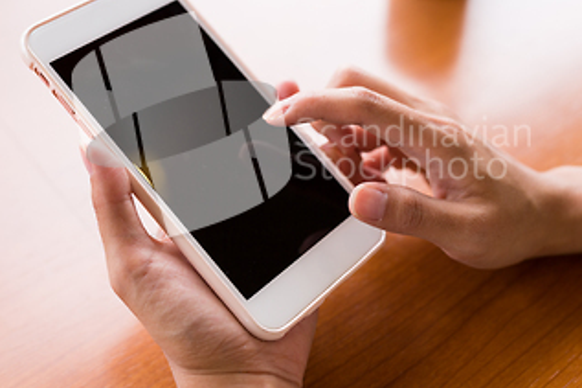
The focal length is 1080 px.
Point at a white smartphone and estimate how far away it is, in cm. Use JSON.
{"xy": [206, 149], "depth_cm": 44.8}
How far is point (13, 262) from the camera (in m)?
0.46
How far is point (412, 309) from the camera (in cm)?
44.7
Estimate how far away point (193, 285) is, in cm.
41.4
